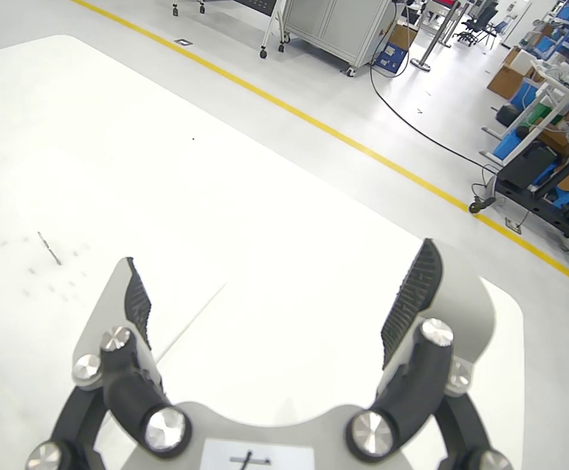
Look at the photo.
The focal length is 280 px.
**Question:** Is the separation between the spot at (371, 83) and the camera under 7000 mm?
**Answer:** yes

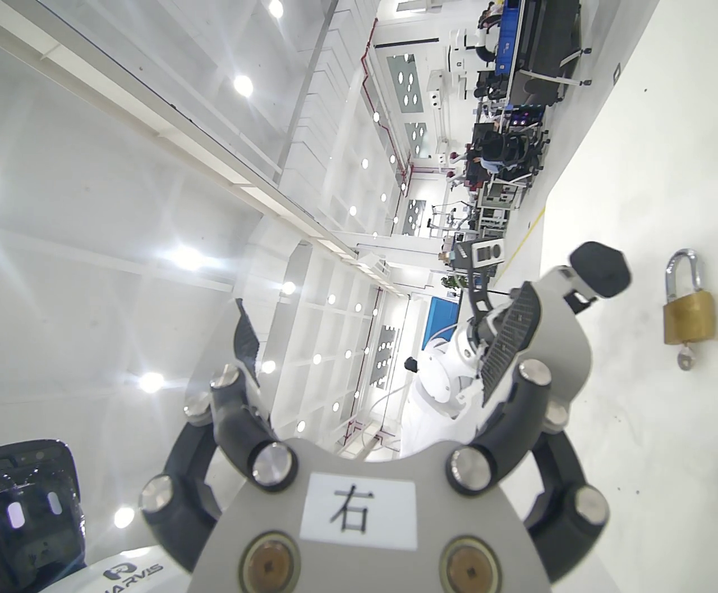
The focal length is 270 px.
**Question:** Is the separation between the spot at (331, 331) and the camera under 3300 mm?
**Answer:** no

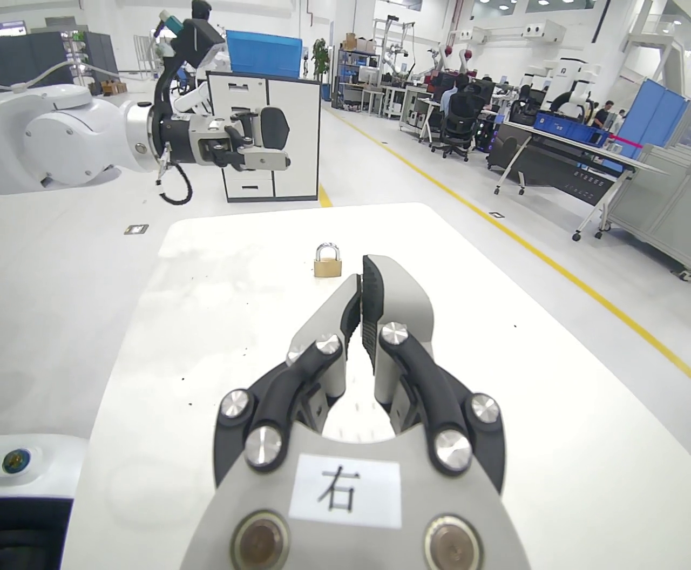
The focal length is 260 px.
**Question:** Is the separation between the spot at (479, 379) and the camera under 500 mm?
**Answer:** yes

